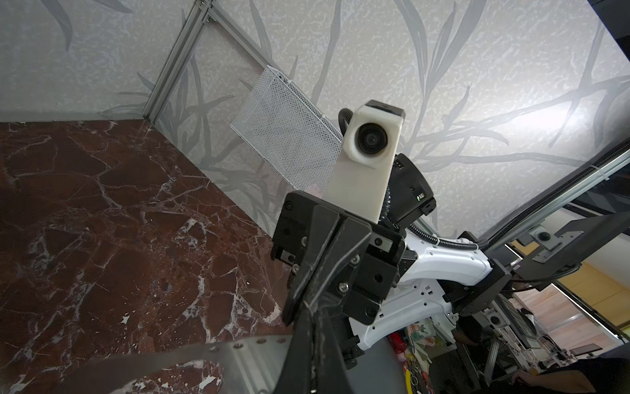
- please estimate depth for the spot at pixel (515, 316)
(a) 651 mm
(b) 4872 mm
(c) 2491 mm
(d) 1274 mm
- (a) 651 mm
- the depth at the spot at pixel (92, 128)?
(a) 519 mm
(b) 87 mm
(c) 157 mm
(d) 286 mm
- (a) 519 mm
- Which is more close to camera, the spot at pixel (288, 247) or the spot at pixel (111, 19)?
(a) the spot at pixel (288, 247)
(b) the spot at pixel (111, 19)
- (a) the spot at pixel (288, 247)
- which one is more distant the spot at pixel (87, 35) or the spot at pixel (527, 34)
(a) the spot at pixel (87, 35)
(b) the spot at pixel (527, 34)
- (b) the spot at pixel (527, 34)
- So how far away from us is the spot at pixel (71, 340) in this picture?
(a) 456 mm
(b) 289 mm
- (b) 289 mm
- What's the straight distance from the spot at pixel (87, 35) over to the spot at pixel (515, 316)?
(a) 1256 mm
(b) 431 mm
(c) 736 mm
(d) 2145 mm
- (a) 1256 mm
